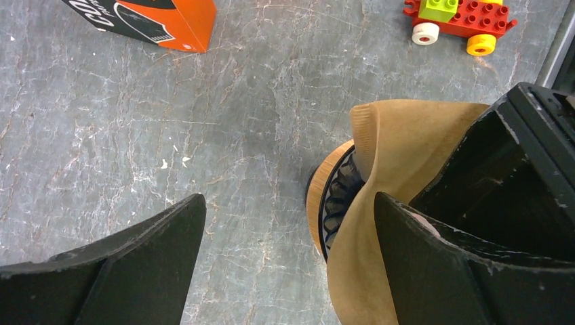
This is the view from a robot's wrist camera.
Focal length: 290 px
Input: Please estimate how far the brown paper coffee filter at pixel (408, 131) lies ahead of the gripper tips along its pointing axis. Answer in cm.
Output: 2.9 centimetres
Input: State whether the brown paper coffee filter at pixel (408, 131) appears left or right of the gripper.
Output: Right
